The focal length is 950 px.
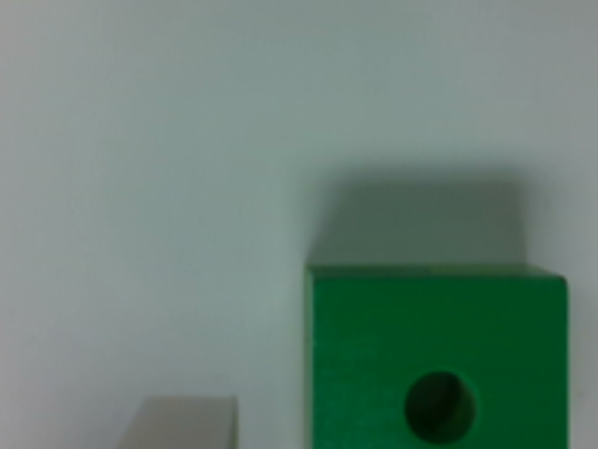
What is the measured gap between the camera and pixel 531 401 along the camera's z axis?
224 millimetres

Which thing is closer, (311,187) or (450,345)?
(450,345)

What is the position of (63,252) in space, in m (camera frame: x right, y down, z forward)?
(-0.061, 0.007, 0.245)

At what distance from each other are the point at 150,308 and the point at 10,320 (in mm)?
35

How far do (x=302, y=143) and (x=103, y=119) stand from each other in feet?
0.170

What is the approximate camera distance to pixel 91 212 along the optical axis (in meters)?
0.245

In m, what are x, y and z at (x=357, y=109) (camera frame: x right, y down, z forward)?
(0.015, -0.030, 0.248)

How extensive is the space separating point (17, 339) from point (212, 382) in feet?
0.168

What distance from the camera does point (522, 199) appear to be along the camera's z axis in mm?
252

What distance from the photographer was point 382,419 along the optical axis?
8.76 inches

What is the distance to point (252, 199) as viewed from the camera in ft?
0.811

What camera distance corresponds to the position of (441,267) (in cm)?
24.1

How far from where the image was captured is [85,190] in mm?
244

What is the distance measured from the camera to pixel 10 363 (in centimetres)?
24.5

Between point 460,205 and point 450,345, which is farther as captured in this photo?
point 460,205

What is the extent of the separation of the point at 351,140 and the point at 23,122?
8.5cm

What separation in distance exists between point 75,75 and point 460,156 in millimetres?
102

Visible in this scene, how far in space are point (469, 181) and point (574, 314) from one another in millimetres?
45

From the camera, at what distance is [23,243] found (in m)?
0.244

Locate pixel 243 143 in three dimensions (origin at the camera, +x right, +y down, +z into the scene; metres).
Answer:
(-0.015, -0.021, 0.246)

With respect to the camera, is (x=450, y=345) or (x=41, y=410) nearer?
(x=450, y=345)
